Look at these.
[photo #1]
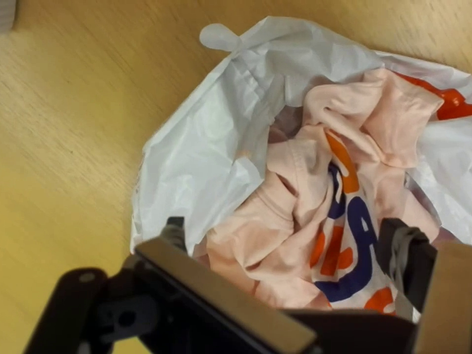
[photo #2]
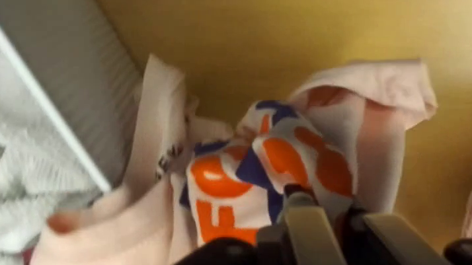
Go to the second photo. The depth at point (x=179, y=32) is 37.4cm.
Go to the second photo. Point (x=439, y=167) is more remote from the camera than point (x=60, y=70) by 15.8cm.
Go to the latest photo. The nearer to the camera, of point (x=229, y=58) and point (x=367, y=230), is point (x=367, y=230).
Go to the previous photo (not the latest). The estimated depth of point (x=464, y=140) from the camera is 25.7cm.
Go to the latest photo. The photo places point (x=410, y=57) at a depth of 37.0cm.
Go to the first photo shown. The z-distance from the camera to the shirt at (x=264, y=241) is 24.4cm.
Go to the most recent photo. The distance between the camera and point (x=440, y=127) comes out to 39.2cm.
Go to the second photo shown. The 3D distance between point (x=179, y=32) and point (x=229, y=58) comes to 4.3cm.
